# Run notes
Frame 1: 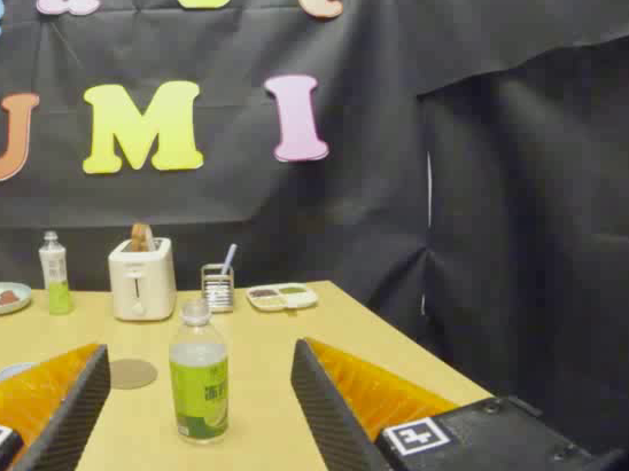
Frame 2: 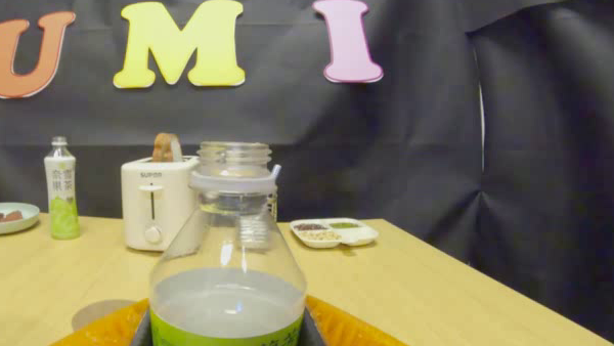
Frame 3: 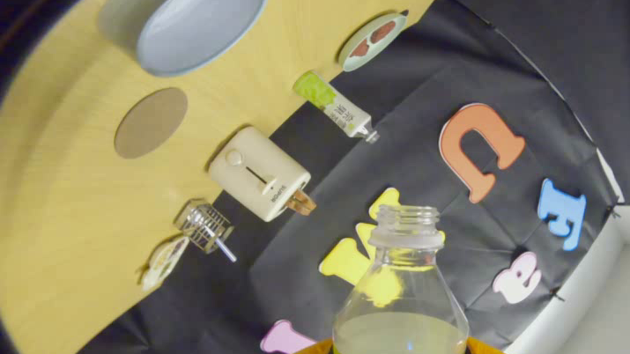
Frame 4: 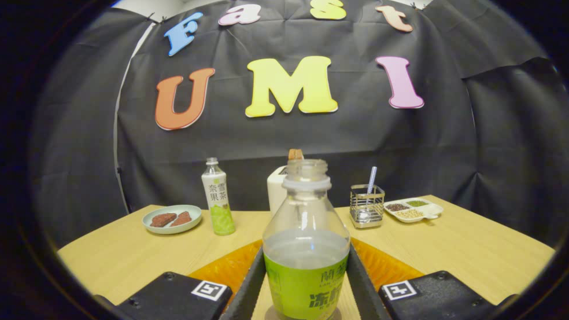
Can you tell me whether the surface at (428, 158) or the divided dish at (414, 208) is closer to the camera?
The divided dish at (414, 208).

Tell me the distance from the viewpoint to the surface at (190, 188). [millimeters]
About 673 millimetres from the camera.

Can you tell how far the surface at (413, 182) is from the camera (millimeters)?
The depth is 611 millimetres.

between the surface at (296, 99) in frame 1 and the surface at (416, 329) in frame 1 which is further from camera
My answer is the surface at (416, 329) in frame 1.

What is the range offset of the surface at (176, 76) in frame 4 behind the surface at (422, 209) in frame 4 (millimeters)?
It's 276 millimetres farther away.

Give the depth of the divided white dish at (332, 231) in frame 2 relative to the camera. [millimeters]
It's roughly 621 millimetres from the lens.

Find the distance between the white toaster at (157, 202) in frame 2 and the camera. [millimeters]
The camera is 469 millimetres from the white toaster at (157, 202) in frame 2.

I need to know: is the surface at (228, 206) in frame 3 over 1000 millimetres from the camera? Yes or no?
No.

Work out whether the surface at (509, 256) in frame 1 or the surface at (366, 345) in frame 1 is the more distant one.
I'd go with the surface at (509, 256) in frame 1.

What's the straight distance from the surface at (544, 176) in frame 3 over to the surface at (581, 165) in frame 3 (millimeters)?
About 268 millimetres.

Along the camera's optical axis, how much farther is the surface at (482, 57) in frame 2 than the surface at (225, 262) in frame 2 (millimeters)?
764 millimetres.

